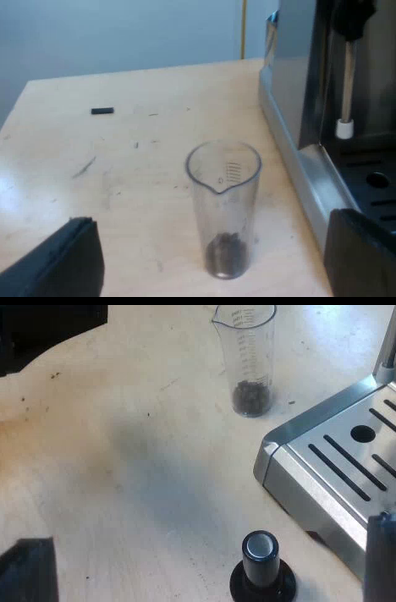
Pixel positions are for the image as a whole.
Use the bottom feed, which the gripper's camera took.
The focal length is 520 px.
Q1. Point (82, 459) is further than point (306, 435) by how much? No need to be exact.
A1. Roughly 0.09m.

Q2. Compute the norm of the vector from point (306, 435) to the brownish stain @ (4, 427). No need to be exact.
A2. The distance is about 0.32m.

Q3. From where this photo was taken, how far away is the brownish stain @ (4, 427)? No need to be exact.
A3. Close to 0.55m.

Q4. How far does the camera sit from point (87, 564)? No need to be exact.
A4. I'd estimate 0.43m.

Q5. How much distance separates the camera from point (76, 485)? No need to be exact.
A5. I'd estimate 0.49m.

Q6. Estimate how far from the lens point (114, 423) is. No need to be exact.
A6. That's 0.53m.

